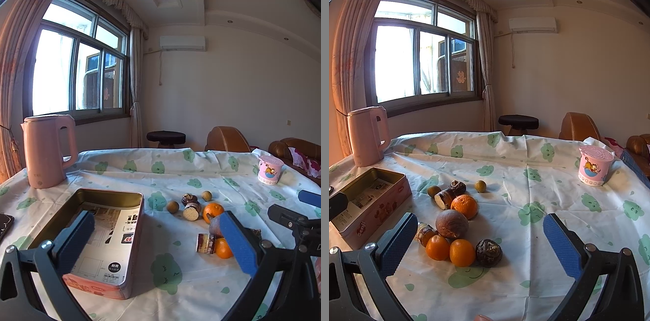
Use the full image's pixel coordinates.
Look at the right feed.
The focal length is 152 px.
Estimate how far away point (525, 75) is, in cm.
204.0
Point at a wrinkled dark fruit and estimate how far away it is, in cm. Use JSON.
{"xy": [488, 251], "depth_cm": 17.4}
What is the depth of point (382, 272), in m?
0.053
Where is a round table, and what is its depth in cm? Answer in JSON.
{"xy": [527, 291], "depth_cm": 13.4}
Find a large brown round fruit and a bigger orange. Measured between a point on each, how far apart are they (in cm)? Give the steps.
Large brown round fruit: pixel (451, 223), depth ≈ 19.6 cm
Bigger orange: pixel (464, 206), depth ≈ 24.3 cm
Difference across the image ≈ 2.0 cm
Depth difference = 24.3 − 19.6 = 4.7 cm
Total distance = √(difference across the image² + depth difference²) = √(2.0² + 4.7²) = 5.1 cm
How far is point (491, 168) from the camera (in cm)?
41.9
